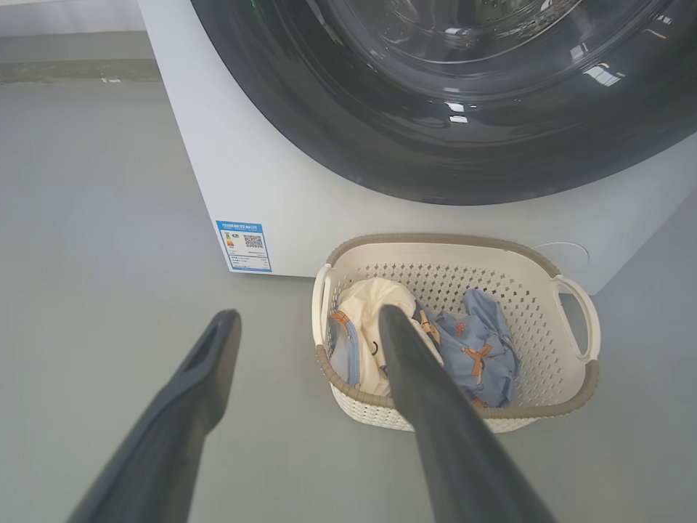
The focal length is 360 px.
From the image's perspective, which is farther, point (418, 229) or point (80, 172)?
point (80, 172)

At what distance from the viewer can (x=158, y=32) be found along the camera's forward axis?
0.30m

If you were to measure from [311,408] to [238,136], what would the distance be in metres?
0.33

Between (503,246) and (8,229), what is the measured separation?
0.85 m

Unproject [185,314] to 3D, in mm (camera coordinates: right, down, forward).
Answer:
(-245, 80, 527)

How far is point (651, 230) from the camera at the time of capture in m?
0.46

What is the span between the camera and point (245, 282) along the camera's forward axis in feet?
1.86

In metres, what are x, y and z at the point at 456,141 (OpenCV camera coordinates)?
(0.100, -0.112, 0.344)

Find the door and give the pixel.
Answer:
(436, 171)

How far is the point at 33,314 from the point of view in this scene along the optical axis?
0.51 m

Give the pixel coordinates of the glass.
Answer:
[473,36]

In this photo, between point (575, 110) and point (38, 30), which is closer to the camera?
point (575, 110)

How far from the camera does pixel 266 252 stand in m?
0.52

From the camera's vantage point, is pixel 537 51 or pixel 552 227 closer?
pixel 537 51

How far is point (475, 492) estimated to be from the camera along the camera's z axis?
2.50 inches

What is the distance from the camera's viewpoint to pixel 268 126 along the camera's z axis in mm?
364

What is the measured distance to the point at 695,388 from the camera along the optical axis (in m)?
0.49

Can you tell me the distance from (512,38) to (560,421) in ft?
1.42

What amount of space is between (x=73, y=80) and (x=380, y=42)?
3.990 ft
